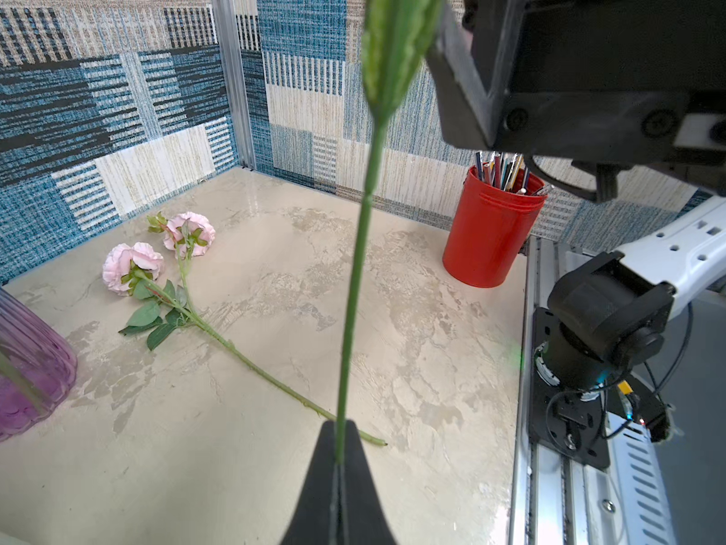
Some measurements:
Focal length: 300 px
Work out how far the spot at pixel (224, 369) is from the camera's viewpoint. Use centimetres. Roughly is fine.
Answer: Roughly 36 cm from the viewpoint.
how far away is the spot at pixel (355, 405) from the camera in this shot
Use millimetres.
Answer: Close to 347 mm.
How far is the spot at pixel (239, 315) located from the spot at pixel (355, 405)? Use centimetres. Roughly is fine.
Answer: Around 20 cm, point to point.
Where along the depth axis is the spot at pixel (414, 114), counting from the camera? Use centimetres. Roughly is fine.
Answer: Somewhere near 60 cm.
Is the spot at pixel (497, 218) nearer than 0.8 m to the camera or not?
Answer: Yes
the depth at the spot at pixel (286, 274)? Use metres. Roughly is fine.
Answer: I'd say 0.50 m.
